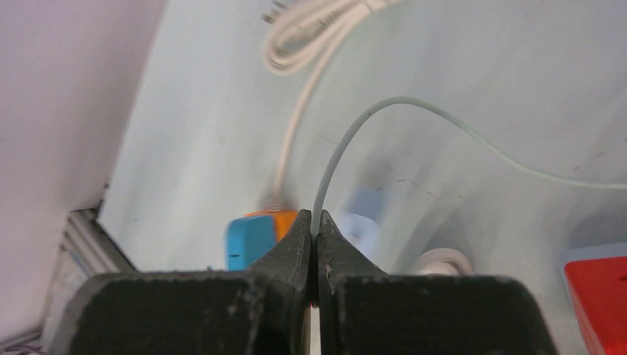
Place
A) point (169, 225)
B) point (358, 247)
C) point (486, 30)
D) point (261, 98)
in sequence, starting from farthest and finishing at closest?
point (169, 225), point (261, 98), point (358, 247), point (486, 30)

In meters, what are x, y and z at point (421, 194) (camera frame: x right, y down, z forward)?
(0.085, 0.013, 0.256)

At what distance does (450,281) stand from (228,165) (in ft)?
1.124

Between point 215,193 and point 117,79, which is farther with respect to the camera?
point 117,79

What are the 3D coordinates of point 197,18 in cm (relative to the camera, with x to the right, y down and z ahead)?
(-13.9, -18.9, 37.1)

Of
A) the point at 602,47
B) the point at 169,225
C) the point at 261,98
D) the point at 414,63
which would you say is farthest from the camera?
the point at 169,225

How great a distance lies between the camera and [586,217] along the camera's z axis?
20.6 cm

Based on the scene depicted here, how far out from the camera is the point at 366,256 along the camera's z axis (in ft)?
0.924

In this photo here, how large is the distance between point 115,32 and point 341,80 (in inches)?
14.24

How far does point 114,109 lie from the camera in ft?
1.627

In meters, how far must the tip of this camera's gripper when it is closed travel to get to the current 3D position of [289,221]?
0.150

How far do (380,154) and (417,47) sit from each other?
90mm

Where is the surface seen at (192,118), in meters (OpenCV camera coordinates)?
(-0.148, -0.072, 0.381)

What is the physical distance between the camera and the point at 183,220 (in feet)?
1.298

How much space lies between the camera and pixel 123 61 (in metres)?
0.468

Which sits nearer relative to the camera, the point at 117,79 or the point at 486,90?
the point at 486,90

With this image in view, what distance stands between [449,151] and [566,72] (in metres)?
0.088

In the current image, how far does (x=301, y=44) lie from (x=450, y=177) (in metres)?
0.171

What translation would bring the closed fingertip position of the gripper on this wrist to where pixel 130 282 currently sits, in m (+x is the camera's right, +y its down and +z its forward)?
(-0.019, -0.006, -0.116)

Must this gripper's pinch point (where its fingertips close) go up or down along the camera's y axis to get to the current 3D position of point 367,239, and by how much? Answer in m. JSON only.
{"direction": "down", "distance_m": 0.036}

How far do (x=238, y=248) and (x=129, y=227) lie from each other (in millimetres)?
302

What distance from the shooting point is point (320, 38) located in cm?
27.0

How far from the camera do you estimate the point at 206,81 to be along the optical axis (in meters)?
0.368

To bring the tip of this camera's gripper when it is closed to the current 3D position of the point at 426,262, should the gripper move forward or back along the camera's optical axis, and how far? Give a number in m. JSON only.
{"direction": "forward", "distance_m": 0.100}

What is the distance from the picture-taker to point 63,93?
0.435 m

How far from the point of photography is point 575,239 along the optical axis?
20.9cm

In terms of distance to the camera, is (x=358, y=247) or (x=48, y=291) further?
(x=48, y=291)
